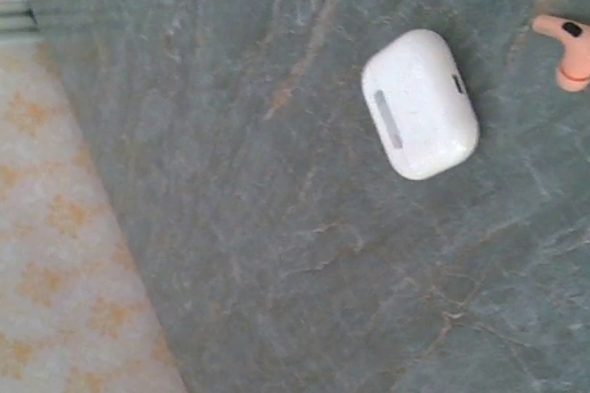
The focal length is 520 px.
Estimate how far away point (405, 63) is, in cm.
21.6
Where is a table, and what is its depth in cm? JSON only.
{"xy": [509, 288], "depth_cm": 23.7}
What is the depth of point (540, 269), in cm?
22.2
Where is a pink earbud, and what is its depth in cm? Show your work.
Position in the image: (582, 47)
Endpoints: (564, 90), (580, 23)
Span in pixels = sqrt((580 - 564)^2 + (90 - 23)^2) = 69 px
Real span: about 2.2 cm
Depth = focal length * real span / span in pixels = 520 * 2.2 / 69 = 16.6 cm
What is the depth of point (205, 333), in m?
0.53
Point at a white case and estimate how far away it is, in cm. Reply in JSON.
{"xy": [420, 103], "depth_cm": 21.7}
